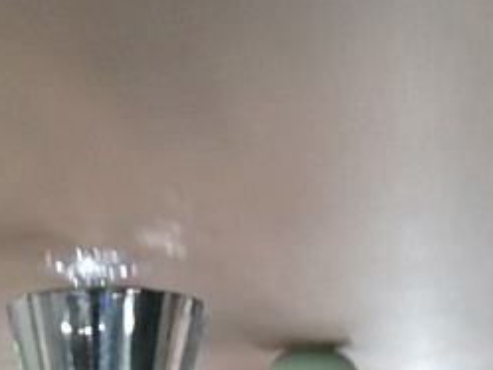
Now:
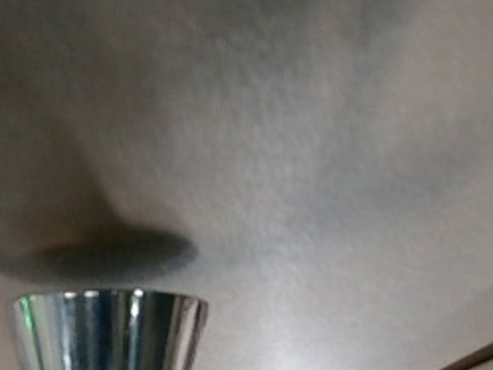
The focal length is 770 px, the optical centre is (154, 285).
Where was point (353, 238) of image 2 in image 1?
out of view
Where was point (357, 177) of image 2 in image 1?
out of view
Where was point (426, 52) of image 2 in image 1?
out of view
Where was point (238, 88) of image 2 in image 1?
out of view
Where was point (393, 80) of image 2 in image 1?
out of view
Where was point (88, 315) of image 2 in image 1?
moved
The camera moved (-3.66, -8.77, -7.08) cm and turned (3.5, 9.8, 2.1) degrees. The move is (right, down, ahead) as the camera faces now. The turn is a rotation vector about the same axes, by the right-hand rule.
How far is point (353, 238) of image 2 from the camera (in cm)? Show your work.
In image 1: out of view, so can't triangulate
Depth by eye ≈ 14.8 cm
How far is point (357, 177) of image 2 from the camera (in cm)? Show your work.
In image 1: out of view, so can't triangulate
Depth by eye ≈ 11.7 cm
